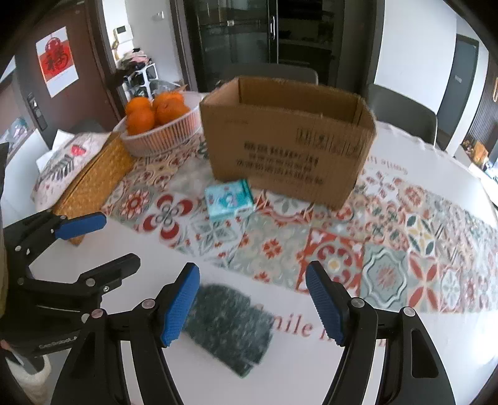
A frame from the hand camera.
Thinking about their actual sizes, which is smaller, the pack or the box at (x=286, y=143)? pack
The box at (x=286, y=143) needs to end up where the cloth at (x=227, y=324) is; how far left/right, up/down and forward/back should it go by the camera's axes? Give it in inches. left by 3 / down by 8 / back by 2
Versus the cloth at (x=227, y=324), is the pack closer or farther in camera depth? farther
